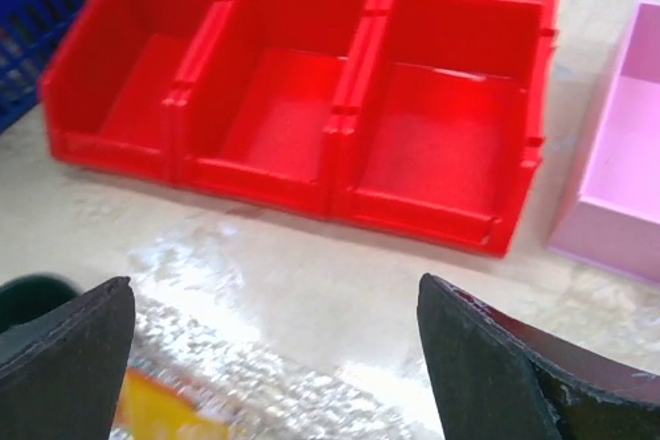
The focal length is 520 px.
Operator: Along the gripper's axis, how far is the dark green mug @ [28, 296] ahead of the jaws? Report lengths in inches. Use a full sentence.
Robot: The approach-axis offset between the TCP and the dark green mug @ [28, 296] is 3.7 inches.
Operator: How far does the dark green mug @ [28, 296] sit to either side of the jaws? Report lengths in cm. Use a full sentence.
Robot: The lateral move that lines the hand up with the dark green mug @ [28, 296] is 15.8 centimetres left.
